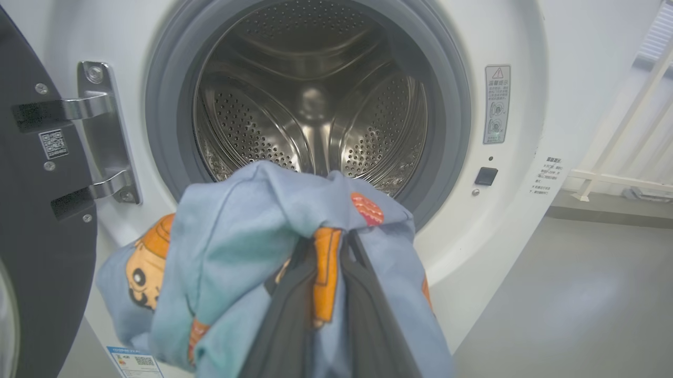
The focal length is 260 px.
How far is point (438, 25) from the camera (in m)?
0.224
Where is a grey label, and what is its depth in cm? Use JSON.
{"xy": [496, 71], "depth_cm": 25.0}
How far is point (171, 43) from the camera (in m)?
0.216
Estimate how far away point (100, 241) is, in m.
0.280
